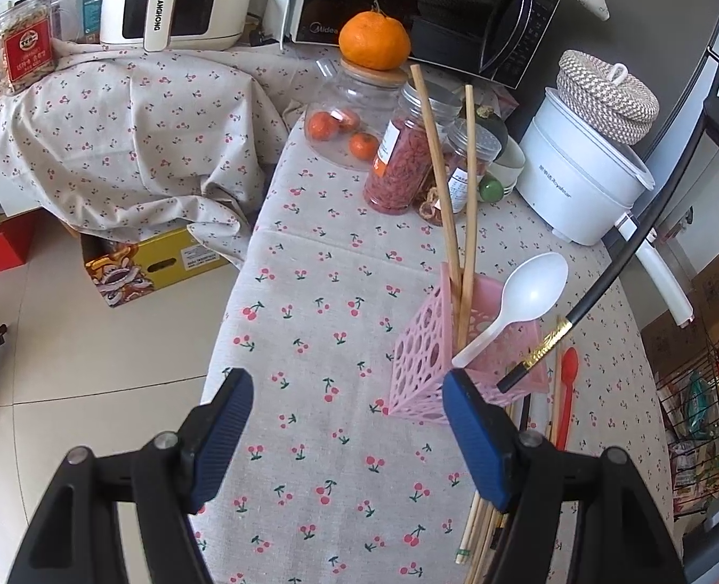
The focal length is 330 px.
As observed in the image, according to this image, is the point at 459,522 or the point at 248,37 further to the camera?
the point at 248,37

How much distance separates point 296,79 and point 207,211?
0.846 ft

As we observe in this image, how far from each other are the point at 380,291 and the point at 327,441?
0.467ft

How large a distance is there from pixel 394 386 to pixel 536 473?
0.607ft

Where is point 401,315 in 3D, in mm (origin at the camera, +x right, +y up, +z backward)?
(38, -21, -293)

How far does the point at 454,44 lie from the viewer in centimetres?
41.2

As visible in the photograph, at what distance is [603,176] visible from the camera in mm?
343

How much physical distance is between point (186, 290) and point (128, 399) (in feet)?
0.798

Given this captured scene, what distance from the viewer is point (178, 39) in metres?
0.296

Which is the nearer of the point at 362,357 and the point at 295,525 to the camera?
the point at 295,525

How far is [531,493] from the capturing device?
0.185ft

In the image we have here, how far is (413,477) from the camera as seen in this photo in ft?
0.707

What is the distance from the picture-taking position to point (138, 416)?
430 mm

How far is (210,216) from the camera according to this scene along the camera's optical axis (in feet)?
1.622

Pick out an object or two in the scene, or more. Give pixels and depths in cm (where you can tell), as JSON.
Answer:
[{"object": "cherry-print tablecloth", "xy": [318, 468], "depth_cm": 20.3}, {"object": "white pot", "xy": [582, 180], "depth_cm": 36.6}, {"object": "floor", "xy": [95, 361], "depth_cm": 44.4}, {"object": "red spoon", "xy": [567, 382], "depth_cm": 29.6}, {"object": "black chopstick", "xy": [612, 270]}, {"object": "pink perforated holder", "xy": [422, 348], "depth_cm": 20.3}]

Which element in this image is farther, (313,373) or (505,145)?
(505,145)

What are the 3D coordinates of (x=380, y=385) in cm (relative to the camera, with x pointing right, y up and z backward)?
(1.7, -7.4, -25.2)

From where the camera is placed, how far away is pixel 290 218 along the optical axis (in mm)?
318
